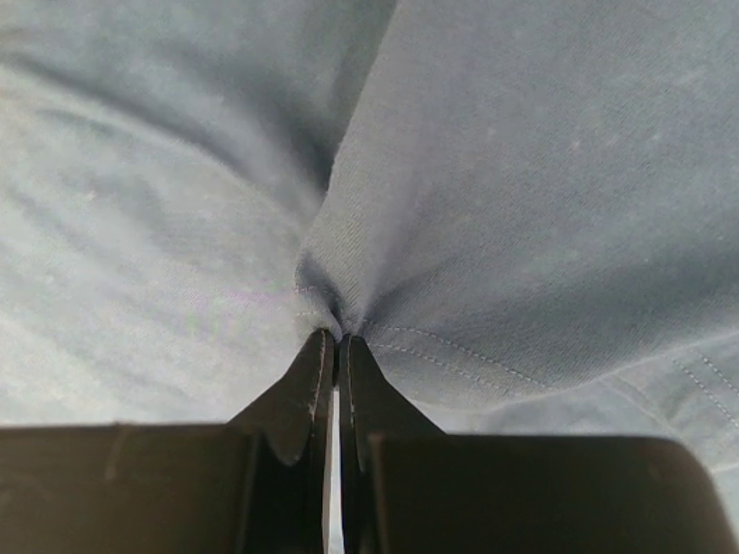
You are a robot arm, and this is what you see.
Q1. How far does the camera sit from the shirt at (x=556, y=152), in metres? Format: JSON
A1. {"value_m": 0.142}

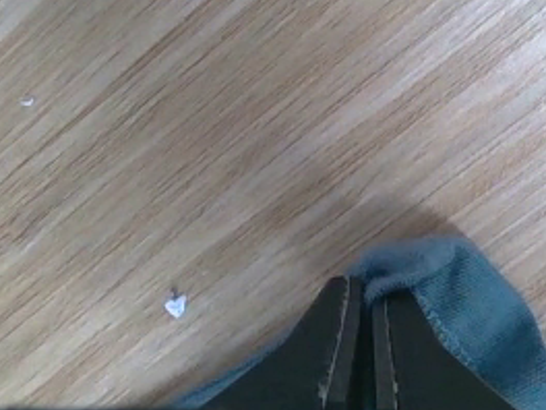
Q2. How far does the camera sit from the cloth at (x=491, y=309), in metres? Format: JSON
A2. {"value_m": 0.148}

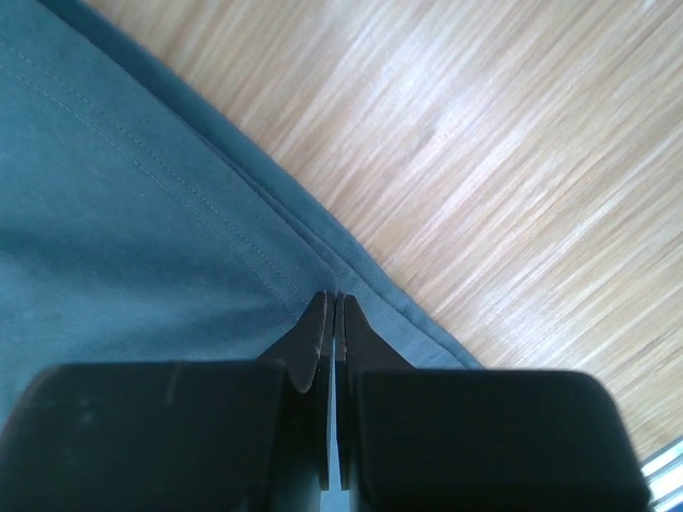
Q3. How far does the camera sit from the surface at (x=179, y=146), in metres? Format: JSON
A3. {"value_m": 0.143}

